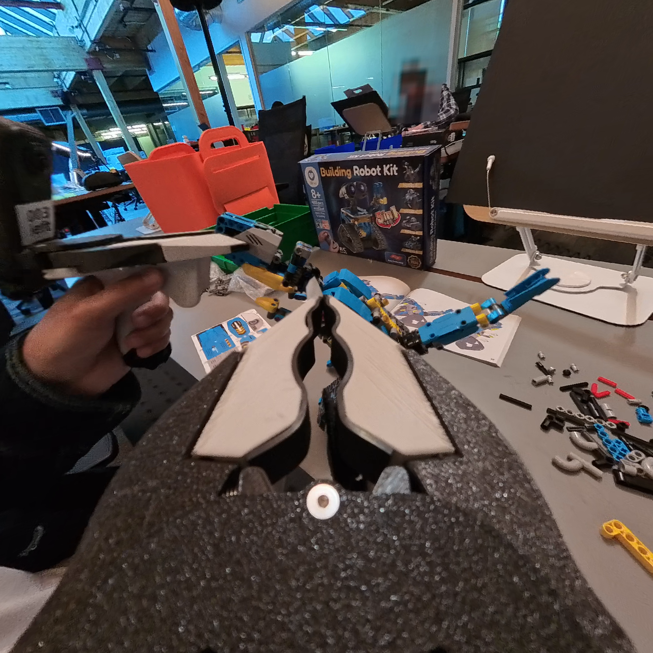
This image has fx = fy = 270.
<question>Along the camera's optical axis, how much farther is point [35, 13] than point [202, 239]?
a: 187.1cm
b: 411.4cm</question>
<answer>b</answer>
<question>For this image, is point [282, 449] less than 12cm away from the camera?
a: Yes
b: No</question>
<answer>a</answer>
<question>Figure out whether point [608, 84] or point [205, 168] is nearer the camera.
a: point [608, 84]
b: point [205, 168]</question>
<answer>a</answer>
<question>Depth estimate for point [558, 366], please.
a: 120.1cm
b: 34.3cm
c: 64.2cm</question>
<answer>b</answer>
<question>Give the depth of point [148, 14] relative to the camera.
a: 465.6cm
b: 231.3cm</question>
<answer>a</answer>
